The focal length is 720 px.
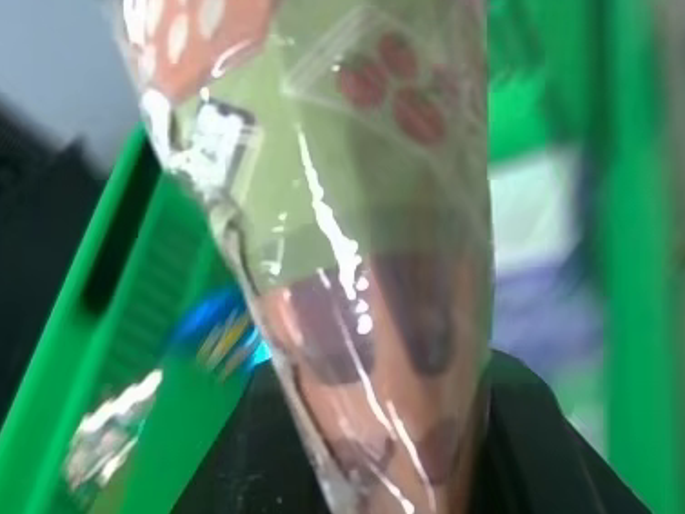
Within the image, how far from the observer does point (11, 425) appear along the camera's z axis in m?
0.29

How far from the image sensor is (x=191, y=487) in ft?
0.21

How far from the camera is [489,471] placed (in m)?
0.07

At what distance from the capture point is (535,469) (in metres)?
0.06

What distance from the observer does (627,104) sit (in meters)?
0.21

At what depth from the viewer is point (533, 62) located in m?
0.32
